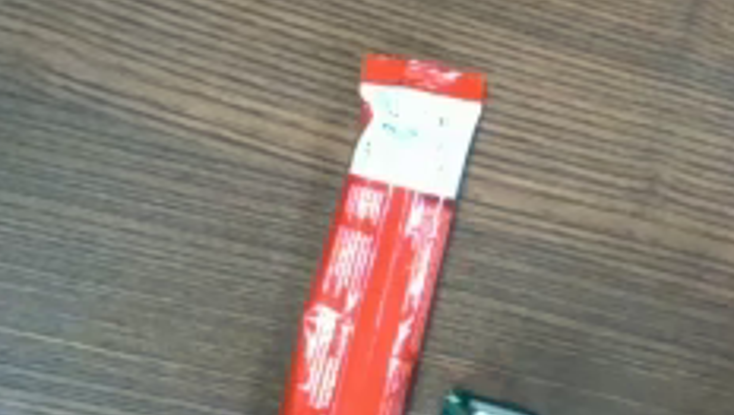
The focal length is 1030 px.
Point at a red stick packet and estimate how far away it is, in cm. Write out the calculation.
Pixel: (425, 102)
Edge pixels: (300, 339), (414, 368)
Apparent size = sqrt((414 - 300)**2 + (368 - 339)**2) = 118 px
Actual size ~ 2.8 cm
Depth = focal length * actual size / apparent size = 1030 * 2.8 / 118 = 24.4 cm
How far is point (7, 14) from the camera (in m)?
0.25
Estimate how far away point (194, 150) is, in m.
0.25
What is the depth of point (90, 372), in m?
0.25
